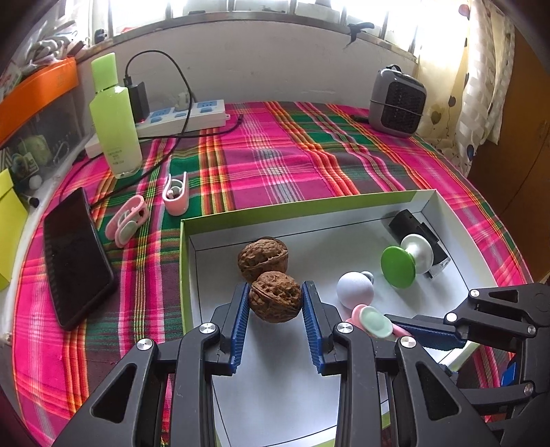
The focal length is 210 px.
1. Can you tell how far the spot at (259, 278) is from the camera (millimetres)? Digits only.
117
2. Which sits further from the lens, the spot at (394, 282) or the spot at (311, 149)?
spot at (311, 149)
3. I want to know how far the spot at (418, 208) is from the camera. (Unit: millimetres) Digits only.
192
